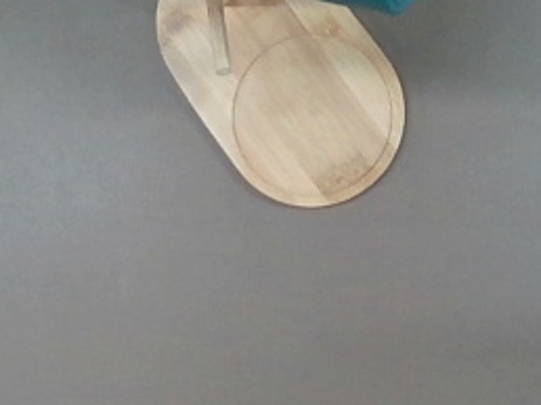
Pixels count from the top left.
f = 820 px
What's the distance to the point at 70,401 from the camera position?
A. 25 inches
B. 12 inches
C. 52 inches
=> A
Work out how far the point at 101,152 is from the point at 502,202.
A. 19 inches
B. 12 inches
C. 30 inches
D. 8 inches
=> B
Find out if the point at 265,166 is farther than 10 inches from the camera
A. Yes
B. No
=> A
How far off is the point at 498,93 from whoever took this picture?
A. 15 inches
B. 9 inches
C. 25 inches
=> C
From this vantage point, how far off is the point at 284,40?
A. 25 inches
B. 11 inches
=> A
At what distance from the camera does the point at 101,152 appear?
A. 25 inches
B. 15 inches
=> A
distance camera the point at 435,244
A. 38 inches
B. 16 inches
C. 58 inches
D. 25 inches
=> D
